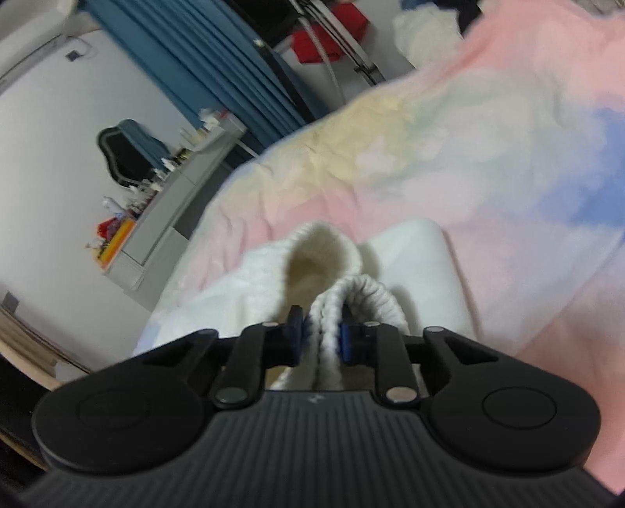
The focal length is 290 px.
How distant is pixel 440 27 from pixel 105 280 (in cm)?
203.6

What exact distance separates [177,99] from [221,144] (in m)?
0.69

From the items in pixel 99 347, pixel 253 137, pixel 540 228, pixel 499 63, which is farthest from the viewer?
pixel 253 137

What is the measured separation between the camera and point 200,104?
1.83 metres

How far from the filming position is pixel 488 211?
0.22 meters

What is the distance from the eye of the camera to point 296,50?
4.026 ft

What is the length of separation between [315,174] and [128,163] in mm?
1690

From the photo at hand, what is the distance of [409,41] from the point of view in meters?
0.83

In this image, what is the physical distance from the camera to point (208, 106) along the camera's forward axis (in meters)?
1.84

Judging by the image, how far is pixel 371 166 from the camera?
36.8cm

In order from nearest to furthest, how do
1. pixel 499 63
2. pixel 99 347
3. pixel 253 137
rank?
pixel 499 63
pixel 99 347
pixel 253 137

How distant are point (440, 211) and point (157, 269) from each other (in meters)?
1.32

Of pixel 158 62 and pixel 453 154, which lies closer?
pixel 453 154

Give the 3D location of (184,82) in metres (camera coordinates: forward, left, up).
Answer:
(1.696, 0.975, 1.206)

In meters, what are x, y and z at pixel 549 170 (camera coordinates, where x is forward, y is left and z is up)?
(0.185, -0.198, 0.068)

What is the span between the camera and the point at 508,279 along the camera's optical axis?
0.563 feet

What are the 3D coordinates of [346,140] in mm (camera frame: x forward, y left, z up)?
(428, -43, 168)

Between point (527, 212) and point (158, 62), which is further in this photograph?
point (158, 62)

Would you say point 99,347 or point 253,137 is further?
point 253,137

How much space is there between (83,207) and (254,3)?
1613 millimetres

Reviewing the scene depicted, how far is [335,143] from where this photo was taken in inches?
17.30

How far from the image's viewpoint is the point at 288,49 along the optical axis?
1425mm

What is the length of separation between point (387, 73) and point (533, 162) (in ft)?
4.83
